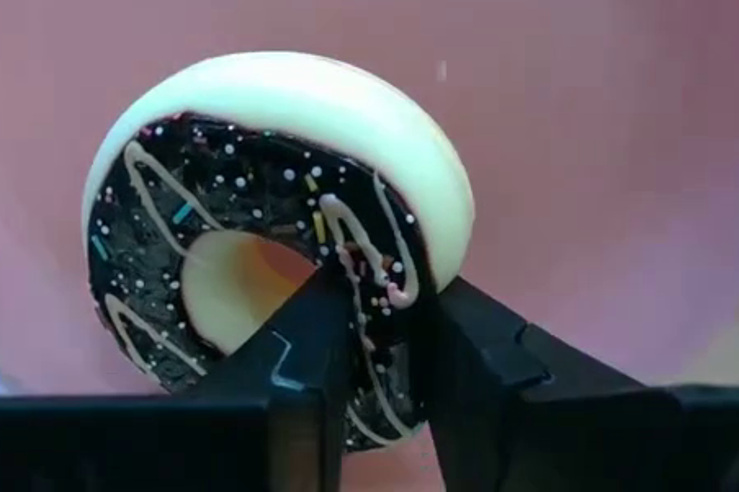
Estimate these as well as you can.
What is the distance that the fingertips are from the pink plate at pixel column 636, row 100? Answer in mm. 79 mm
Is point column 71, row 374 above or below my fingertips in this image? below
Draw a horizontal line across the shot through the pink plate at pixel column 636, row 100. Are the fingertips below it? yes
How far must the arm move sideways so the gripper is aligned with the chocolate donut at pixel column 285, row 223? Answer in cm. 2.0 cm to the left
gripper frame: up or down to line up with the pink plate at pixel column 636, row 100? up
